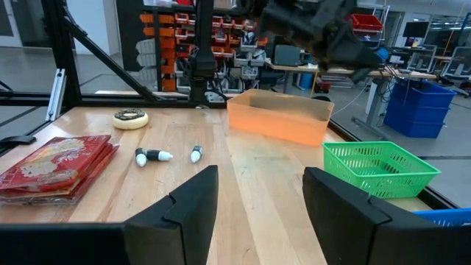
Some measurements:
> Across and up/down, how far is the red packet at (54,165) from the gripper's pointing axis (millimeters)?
275 mm left / 107 mm down
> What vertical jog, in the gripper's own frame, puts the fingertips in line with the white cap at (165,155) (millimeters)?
140 mm down
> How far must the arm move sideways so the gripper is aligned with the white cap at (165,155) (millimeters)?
145 mm left
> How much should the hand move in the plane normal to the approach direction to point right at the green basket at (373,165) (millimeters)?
261 mm right / 167 mm down
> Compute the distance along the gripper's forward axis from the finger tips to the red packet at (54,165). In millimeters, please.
209 mm
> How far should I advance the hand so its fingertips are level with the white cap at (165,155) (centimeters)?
31.2 cm
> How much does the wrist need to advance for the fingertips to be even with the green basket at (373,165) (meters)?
0.324 m
